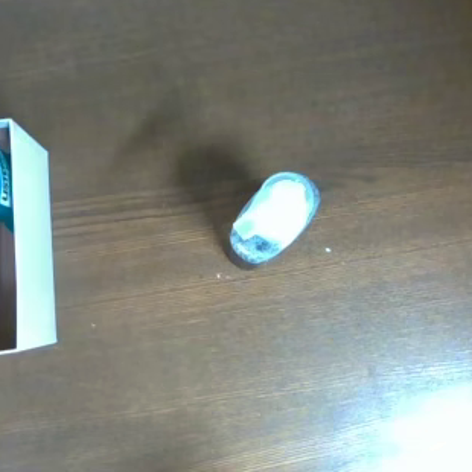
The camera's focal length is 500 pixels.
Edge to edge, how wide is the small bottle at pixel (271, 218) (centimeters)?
4.3 centimeters wide.
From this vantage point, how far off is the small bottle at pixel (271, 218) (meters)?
0.330 meters from the camera.
